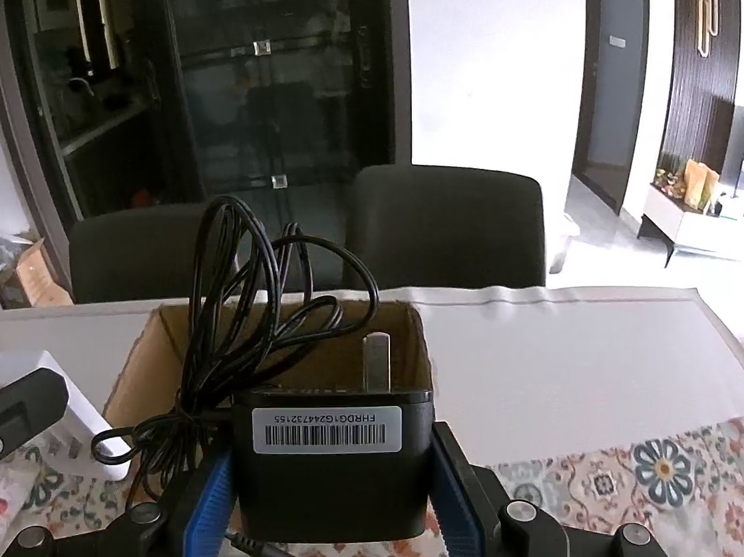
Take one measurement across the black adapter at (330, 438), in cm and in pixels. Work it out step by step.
True size ≈ 5.0 cm
Opposite edges: (233, 442), (430, 435)
Size in pixels = √((430 − 233)² + (442 − 435)²) = 197 px
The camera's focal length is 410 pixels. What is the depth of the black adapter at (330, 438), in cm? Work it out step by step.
Distance from the camera = focal length × true size / size in pixels = 410 × 5.0 / 197 = 10.4 cm
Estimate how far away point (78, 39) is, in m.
2.009
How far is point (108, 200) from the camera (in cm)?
198.2
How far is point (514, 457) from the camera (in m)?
0.377
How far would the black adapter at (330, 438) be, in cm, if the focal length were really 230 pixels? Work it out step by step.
Distance from the camera = focal length × true size / size in pixels = 230 × 5.0 / 197 = 5.8 cm
